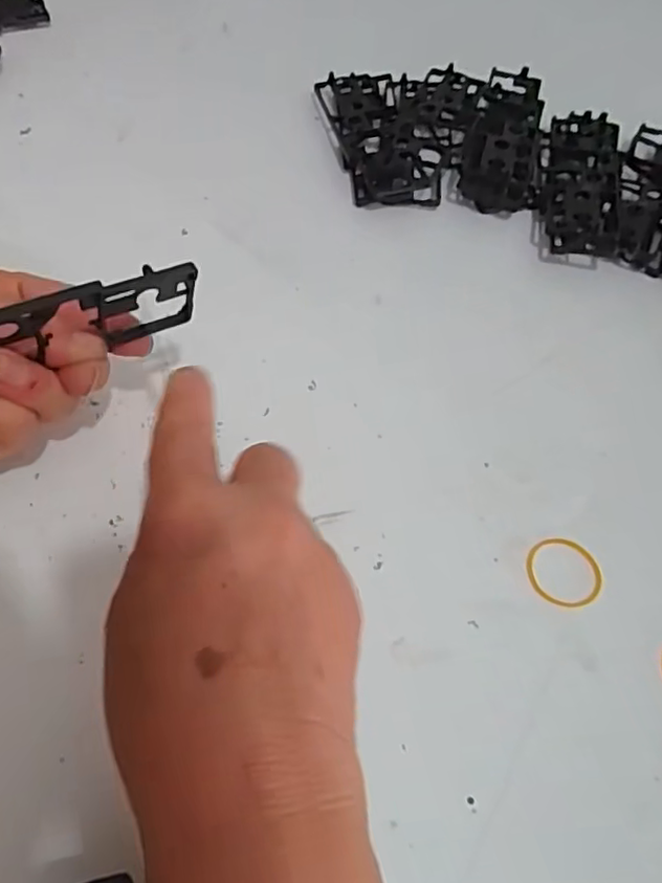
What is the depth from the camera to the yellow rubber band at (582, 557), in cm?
26.5
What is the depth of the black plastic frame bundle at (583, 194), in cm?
39.2
